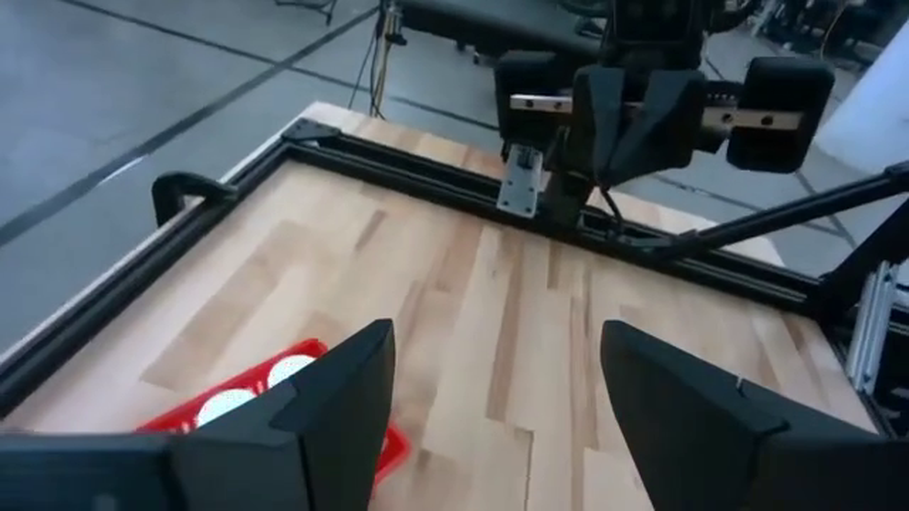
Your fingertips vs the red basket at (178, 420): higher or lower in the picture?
Higher.

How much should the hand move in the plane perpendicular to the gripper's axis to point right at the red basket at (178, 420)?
7.1 inches to the left, then 5.2 inches down.

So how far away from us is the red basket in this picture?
10.9 inches.

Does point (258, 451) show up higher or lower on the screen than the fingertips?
Lower.

